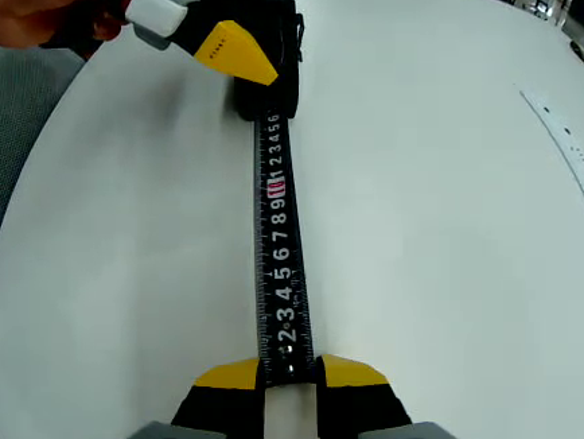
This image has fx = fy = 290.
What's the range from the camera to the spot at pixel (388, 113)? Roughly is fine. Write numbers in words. twenty centimetres
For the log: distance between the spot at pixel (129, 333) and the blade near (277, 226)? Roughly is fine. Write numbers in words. eleven centimetres
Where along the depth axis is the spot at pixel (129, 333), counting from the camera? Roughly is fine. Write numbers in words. thirteen centimetres
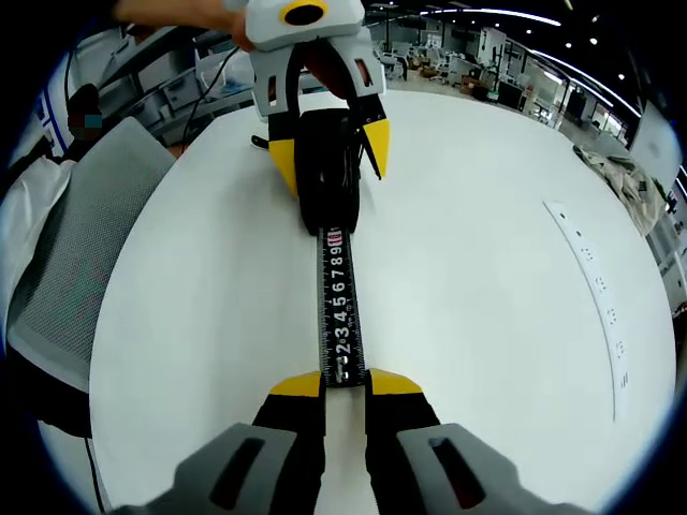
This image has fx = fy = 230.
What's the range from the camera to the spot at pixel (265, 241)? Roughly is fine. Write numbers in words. eighteen centimetres
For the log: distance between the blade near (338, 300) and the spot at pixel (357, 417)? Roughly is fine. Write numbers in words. seven centimetres
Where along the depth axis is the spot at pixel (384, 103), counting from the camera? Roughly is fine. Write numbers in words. thirty-seven centimetres
